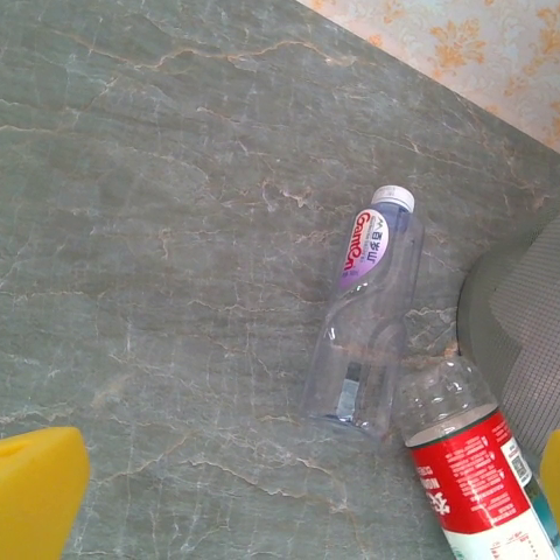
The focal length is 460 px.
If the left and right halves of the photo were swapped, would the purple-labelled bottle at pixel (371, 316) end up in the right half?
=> No.
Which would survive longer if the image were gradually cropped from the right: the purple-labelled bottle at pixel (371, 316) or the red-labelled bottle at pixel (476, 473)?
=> The purple-labelled bottle.
